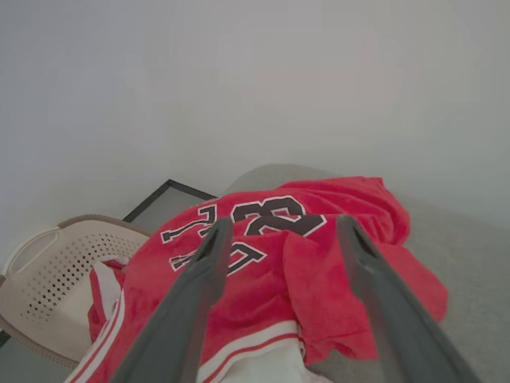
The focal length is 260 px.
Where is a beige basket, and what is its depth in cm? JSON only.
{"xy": [40, 290], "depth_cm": 48.3}
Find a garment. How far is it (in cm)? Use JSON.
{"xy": [288, 301], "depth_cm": 20.0}
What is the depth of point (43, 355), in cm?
34.2
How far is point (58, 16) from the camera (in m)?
0.390
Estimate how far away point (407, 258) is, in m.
0.228
